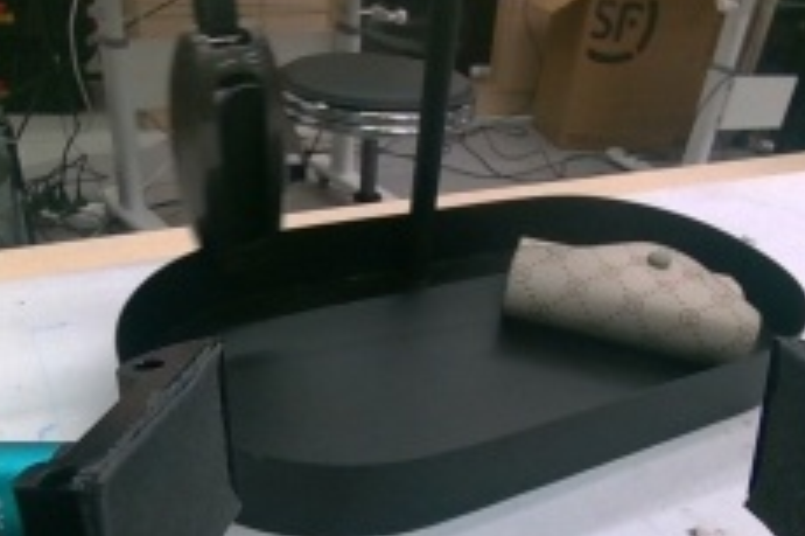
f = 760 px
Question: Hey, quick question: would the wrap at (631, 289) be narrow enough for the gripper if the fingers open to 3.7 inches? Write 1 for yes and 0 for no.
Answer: 1

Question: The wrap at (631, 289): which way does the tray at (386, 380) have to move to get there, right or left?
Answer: right

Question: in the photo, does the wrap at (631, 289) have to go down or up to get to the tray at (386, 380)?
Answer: down

